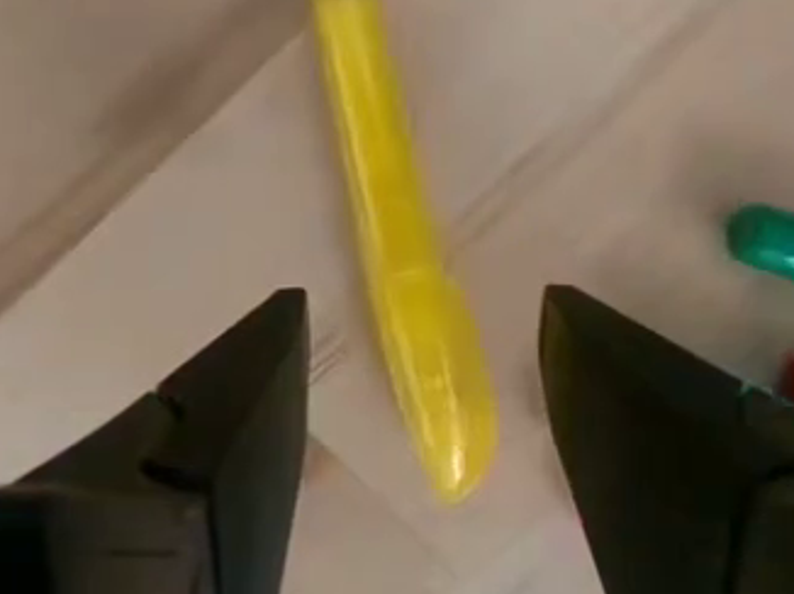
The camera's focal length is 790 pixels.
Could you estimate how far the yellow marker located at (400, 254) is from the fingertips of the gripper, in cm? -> 1.6 centimetres away.
